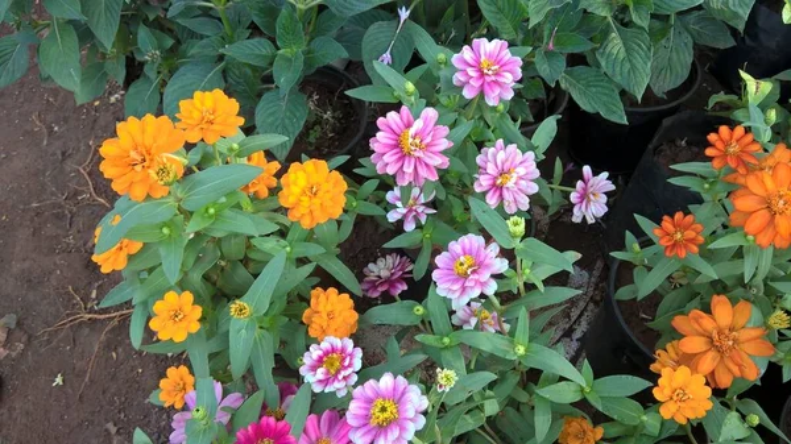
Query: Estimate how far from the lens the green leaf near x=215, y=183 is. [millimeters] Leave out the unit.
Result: 569
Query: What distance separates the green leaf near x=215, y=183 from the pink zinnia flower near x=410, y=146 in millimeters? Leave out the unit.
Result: 111
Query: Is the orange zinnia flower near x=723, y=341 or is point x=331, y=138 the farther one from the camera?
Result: point x=331, y=138
